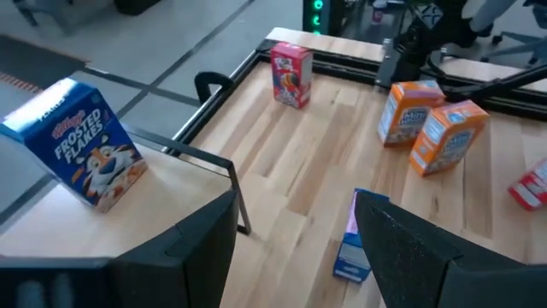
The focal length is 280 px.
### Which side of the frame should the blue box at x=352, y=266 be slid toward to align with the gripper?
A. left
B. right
A

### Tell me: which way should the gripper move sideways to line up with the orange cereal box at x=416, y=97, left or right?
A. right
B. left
A

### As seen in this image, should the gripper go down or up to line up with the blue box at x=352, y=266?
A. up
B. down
B

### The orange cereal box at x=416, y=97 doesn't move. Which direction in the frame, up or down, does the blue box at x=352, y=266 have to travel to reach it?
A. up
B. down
A

